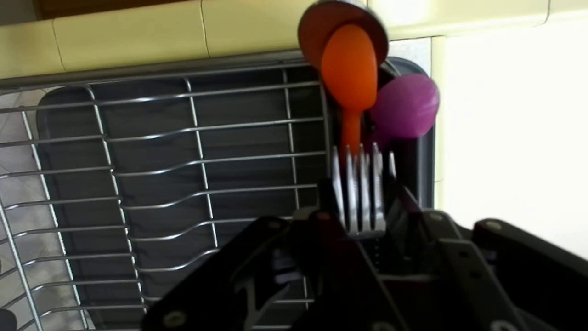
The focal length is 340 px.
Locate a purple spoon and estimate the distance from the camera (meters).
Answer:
(406, 105), 0.168 meters

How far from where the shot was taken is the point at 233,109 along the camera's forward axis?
30.6 cm

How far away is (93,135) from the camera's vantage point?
12.50 inches

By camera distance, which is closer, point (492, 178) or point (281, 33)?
point (281, 33)

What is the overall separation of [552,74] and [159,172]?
38.9cm

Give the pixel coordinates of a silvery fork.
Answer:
(365, 222)

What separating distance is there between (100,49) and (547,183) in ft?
1.578

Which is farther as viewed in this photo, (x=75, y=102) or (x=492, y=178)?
(x=492, y=178)

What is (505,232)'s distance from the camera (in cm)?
11.5

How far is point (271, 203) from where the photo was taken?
323 mm

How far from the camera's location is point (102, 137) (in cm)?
31.7

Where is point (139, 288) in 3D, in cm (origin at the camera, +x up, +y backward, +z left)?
(-12.8, -35.6, 16.5)

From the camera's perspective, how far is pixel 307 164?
0.309 metres

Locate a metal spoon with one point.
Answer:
(314, 34)

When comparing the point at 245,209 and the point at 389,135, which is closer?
the point at 389,135

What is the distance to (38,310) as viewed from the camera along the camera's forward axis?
0.356 metres

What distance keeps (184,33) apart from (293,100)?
0.431ft

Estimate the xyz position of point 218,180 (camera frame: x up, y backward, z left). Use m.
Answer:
(-0.013, -0.324, 0.075)

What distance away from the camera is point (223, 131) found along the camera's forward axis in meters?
0.312

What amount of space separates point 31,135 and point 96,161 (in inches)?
2.58

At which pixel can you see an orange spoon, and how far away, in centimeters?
[349, 65], 16.2 centimeters
